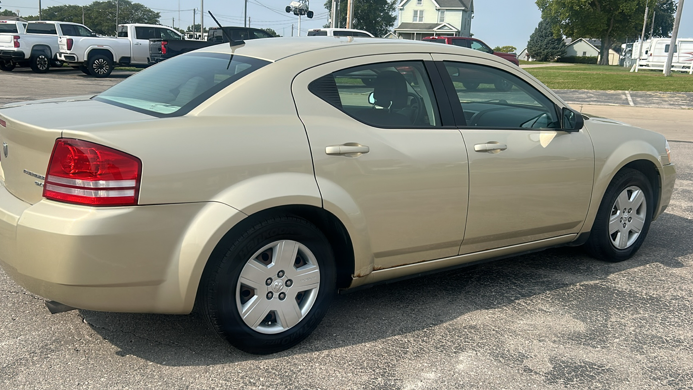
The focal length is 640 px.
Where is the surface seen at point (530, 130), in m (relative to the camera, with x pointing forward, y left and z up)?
(4.16, -1.19, 0.42)

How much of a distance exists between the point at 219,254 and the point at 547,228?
235 cm

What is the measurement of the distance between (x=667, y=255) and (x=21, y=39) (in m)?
24.6

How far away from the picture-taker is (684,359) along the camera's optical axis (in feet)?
11.1

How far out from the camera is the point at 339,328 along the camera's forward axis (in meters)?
3.62

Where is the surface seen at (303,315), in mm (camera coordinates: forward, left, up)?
(3333, 223, -624)

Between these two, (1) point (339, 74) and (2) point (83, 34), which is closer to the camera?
(1) point (339, 74)

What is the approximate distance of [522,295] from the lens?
13.9 ft

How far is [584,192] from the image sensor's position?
174 inches

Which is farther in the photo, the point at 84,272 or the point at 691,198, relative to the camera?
the point at 691,198

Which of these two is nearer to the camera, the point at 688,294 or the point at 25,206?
the point at 25,206

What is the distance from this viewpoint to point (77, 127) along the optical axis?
2.82m

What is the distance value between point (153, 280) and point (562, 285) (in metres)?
2.83

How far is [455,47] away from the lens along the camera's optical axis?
13.0ft

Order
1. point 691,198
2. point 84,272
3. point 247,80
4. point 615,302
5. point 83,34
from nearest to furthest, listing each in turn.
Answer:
point 84,272
point 247,80
point 615,302
point 691,198
point 83,34

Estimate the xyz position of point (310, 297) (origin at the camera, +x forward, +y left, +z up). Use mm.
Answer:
(3338, 188, -532)

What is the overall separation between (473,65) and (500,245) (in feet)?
3.78

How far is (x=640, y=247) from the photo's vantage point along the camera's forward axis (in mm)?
5298

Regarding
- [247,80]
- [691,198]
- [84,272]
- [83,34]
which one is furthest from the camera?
[83,34]

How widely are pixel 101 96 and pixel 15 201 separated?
998 mm

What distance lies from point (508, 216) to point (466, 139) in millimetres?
604

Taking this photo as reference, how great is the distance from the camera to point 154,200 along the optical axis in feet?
9.07

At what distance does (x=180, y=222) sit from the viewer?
112 inches
